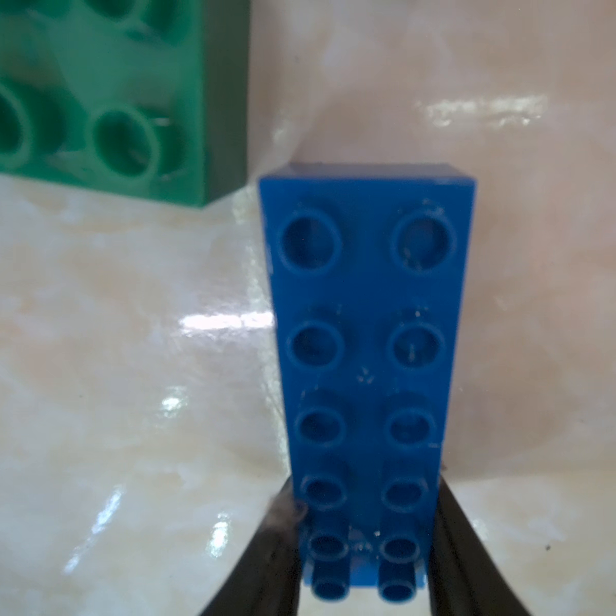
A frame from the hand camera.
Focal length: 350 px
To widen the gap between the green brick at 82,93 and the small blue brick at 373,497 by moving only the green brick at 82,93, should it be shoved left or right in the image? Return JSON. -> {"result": "left"}
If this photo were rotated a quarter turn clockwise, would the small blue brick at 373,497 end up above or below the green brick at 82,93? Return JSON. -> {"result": "below"}
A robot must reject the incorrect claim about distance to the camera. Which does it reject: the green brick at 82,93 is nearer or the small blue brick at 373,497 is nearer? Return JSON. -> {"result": "the small blue brick is nearer"}
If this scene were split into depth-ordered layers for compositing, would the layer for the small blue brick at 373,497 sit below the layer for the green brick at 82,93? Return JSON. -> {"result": "yes"}
